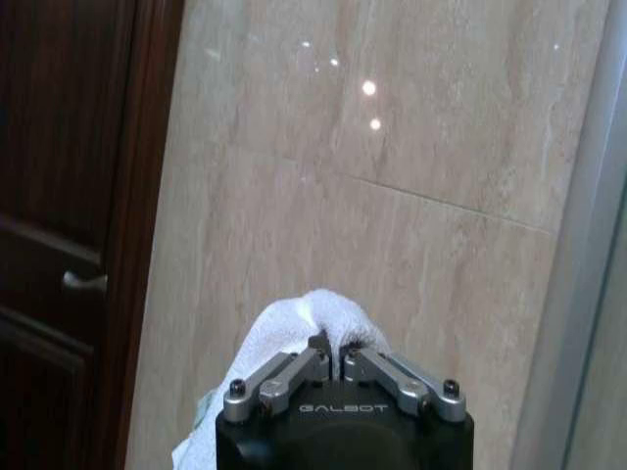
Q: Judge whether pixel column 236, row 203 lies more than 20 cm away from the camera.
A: yes
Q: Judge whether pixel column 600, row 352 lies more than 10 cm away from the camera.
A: yes
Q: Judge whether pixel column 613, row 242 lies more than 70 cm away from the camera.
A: no
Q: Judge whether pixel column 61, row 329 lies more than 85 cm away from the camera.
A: no
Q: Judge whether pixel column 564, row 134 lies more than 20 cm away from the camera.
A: yes
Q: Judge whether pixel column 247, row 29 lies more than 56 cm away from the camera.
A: no
